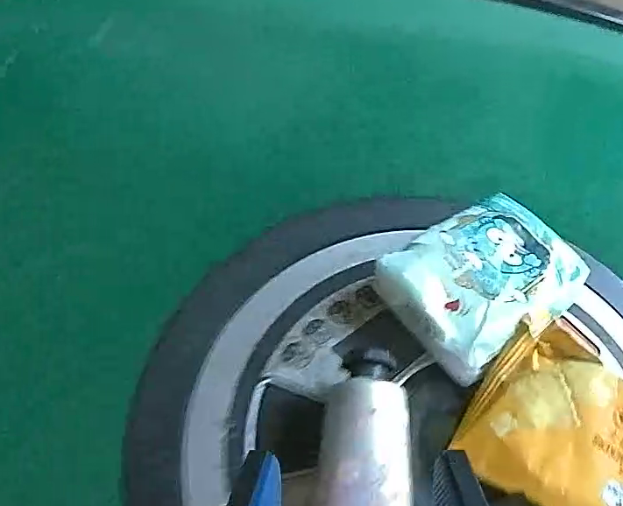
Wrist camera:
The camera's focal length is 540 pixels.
Give me the depth of the spot at 135,368. Report lengths in m. Round it. Approximately 0.18 m.
Compare the depth of the spot at 98,368 and the spot at 390,66; which is closer to the camera? That would be the spot at 98,368.
Is the spot at 15,89 or the spot at 128,192 the nearer one? The spot at 128,192 is in front.
Say whether the spot at 244,375 is located less than 0.08 m from the camera that shot this. Yes or no? No
Find the depth of the spot at 330,119. Report lengths in m. Round it. The spot at 330,119 sits about 0.28 m away.
